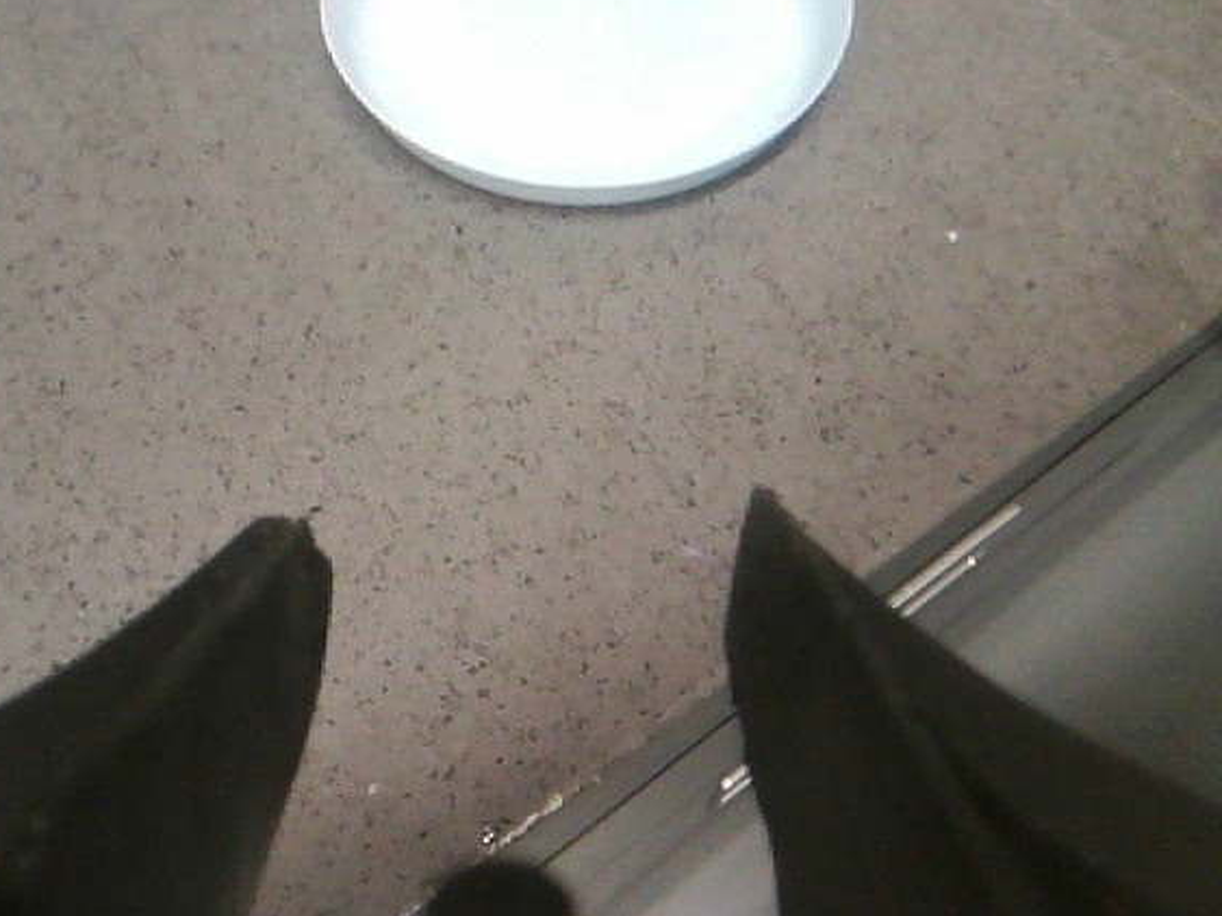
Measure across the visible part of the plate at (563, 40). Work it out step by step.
Real span ≈ 17.5 cm
Edge pixels: (326, 41), (847, 41)
Span in the image = 847 - 326 = 521 px
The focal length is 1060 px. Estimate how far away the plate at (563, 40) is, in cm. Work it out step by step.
Distance = focal length * real span / span in the image = 1060 * 17.5 / 521 = 35.6 cm
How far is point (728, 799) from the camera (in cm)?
24.9
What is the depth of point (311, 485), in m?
0.294
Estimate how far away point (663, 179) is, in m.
0.331
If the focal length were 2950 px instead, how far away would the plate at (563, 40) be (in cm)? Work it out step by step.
Distance = focal length * real span / span in the image = 2950 * 17.5 / 521 = 99.1 cm
